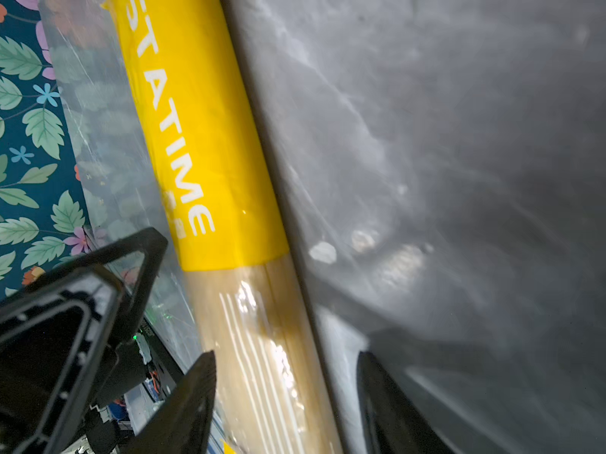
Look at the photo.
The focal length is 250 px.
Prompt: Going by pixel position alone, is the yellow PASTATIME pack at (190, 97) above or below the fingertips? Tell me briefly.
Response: In the picture, the yellow PASTATIME pack at (190, 97) is above the fingertips.

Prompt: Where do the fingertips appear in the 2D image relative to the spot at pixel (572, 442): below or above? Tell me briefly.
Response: In the 2D image, the fingertips are above the spot at pixel (572, 442).

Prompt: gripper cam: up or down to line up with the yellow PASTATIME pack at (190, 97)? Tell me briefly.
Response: Should be up.

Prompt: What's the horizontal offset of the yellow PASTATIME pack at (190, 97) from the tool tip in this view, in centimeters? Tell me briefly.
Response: Best guess: 3.4 cm to the left.

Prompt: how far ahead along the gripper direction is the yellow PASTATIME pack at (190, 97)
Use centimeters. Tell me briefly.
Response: 4.5 cm forward.

